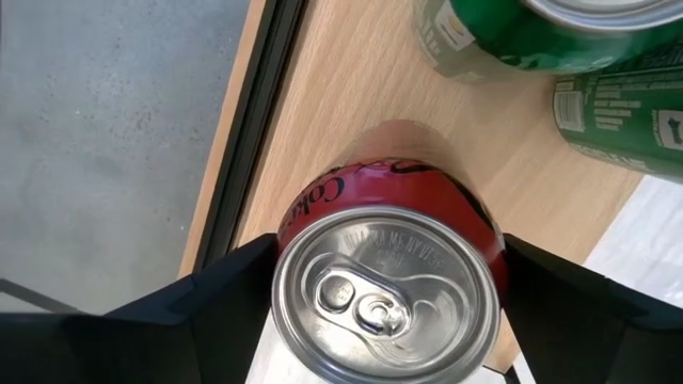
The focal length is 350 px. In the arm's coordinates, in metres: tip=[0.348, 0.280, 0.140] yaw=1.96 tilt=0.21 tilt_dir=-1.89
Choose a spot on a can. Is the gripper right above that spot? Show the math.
Can: at (390, 281)
Where the gripper would land: (376, 255)
Error right in the image: about 0.005 m
Error up in the image: about 0.006 m, after correcting for the viewing angle (in raw pixels, the point is below the landing spot)
Image right, in the arm's axes = (cos(yaw), sin(yaw)) = (cos(1.96), sin(1.96)) = (-0.379, 0.925)
Image up, in the arm's axes = (-sin(yaw), cos(yaw)) = (-0.925, -0.379)
Move = error right * image right + error up * image up = 0.005 * (-0.379, 0.925) + 0.006 * (-0.925, -0.379) = (-0.007, 0.002) m
Target = tip + move = (0.348, 0.280) + (-0.007, 0.002) = (0.341, 0.282) m
Distance to move = sqrt((-0.007)^2 + 0.002^2) = 0.007 m
Lined up (within 0.02 m)? 0.007 < 0.02, so yes
